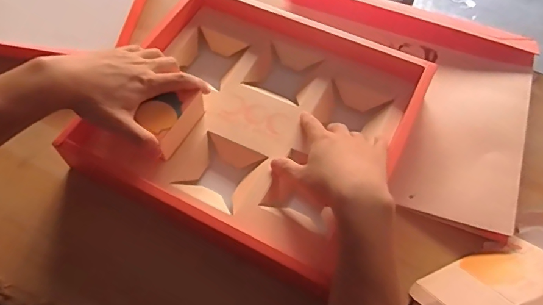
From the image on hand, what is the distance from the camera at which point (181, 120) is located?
1.832 ft

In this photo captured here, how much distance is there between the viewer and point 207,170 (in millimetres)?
544

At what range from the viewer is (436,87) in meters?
0.612

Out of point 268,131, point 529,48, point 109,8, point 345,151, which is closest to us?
point 345,151

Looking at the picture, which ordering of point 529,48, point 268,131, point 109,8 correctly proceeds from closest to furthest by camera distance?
point 268,131, point 529,48, point 109,8

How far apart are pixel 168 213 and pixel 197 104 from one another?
0.498ft

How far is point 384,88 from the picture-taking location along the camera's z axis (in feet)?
1.904

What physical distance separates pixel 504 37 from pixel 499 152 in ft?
0.682

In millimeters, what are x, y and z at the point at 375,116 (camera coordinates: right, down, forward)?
(134, -47, 573)

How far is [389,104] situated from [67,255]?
425mm

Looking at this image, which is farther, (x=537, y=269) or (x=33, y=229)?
(x=33, y=229)

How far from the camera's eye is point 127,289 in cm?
46.6

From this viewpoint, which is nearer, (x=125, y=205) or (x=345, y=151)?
(x=345, y=151)

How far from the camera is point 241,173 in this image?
54.5cm

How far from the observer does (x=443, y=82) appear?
618 millimetres

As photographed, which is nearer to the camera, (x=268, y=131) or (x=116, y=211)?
(x=116, y=211)

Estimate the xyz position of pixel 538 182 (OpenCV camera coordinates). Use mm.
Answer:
(324, 36, 550)

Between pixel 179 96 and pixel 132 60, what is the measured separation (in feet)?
0.220

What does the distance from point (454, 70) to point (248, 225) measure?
377 mm

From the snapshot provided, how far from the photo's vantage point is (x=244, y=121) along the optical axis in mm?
571

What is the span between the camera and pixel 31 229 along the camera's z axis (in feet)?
1.695

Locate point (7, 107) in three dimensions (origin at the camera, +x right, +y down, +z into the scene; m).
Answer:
(-0.259, -0.045, 0.425)

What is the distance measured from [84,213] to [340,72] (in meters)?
0.365
